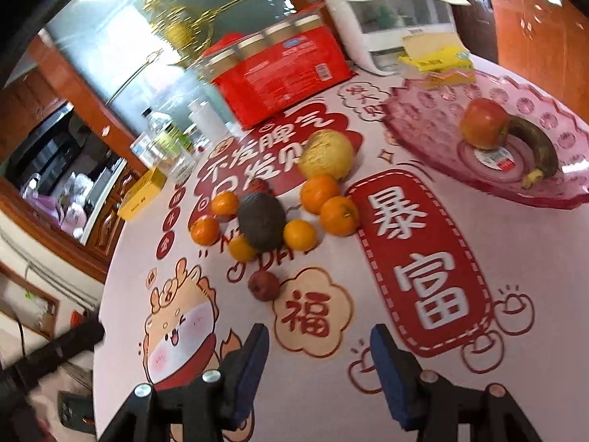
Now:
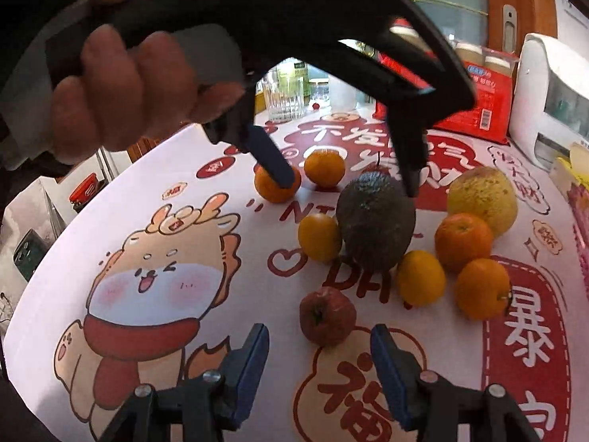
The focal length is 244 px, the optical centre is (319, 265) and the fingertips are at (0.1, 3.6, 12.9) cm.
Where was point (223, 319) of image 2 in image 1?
[223, 322]
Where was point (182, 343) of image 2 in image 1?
[212, 349]
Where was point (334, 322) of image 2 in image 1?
[266, 288]
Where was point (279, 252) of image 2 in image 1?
[230, 270]
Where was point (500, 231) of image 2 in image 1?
[343, 169]
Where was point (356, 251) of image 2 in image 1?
[258, 245]
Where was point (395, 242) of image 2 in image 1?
[271, 229]
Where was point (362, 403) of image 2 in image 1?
[305, 316]
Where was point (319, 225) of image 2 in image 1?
[237, 244]
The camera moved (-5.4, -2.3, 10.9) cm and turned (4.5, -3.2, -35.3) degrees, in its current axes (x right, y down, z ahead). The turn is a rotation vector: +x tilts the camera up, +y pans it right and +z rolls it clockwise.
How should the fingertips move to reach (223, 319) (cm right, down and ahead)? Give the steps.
Match in image 1: (223, 322)
Lens distortion: too large to triangulate
Depth by eye ≈ 15.2 cm
Right of the camera ≈ -6.4 cm
Down from the camera ≈ 3.6 cm
From the fingertips = (right, down, depth) − fingertips = (-6.4, 3.6, 15.2) − (0.1, 3.6, 12.9) = (-6.5, 0.0, 2.3) cm
If I closed now, would that point be between the fingertips? no
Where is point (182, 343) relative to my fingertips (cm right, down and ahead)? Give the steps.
Match in image 1: (212, 349)
Lens distortion: too large to triangulate
Depth by eye ≈ 14.0 cm
Right of the camera ≈ -9.2 cm
Down from the camera ≈ 5.3 cm
From the fingertips = (right, down, depth) − fingertips = (-9.2, 5.3, 14.0) − (0.1, 3.6, 12.9) = (-9.3, 1.7, 1.1) cm
If I closed now, would that point be between the fingertips? no
